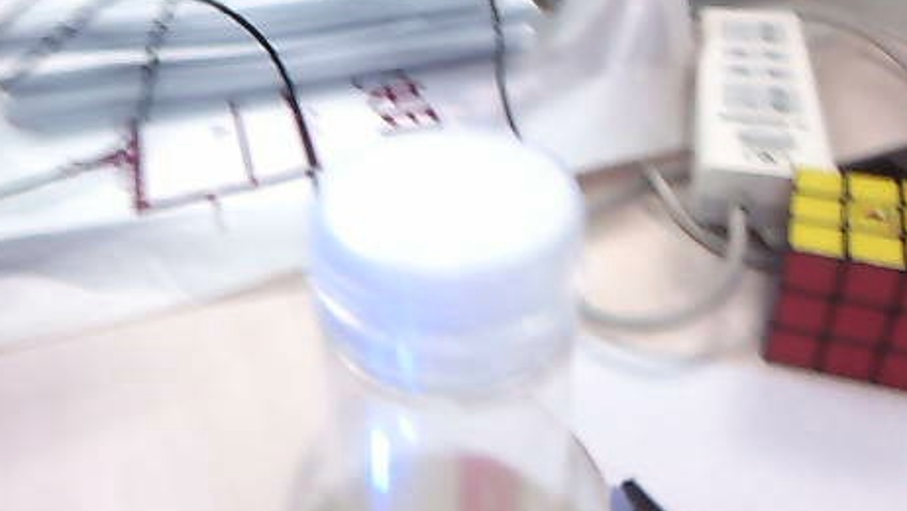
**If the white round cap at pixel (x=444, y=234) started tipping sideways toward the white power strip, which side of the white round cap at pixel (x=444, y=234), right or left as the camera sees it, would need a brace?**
Right.

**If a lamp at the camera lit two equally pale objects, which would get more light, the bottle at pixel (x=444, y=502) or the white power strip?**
The bottle.

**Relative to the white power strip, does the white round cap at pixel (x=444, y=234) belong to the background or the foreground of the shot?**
The foreground.

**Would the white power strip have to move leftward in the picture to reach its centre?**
Yes.

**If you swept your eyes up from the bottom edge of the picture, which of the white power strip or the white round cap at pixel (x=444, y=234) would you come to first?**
The white round cap.

